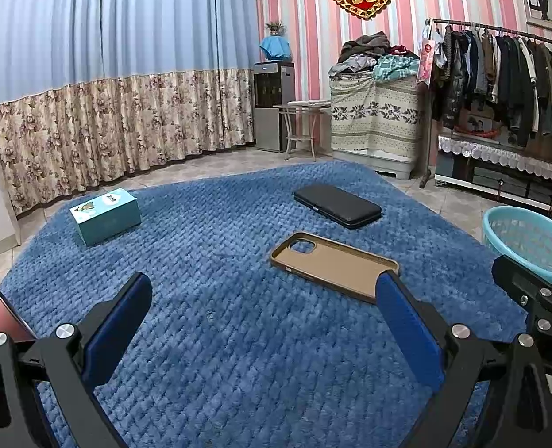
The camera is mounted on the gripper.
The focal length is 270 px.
Quick one: depth of the spot at column 209, row 160?
Answer:
9 feet.
Taking depth into account, what's the distance between the spot at column 209, row 160 and the spot at column 172, row 395?
Answer:
9 feet.
farther from camera: the spot at column 172, row 395 than the spot at column 140, row 105? True or false?
Answer:
False.
